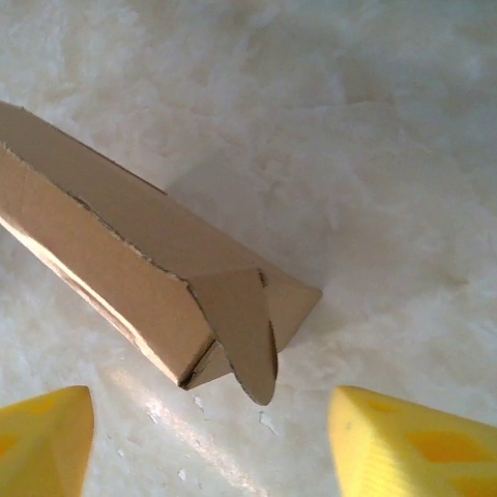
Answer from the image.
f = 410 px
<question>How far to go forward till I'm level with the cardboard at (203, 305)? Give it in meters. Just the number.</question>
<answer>0.016</answer>
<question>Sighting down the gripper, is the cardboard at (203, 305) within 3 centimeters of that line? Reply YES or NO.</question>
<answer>YES</answer>
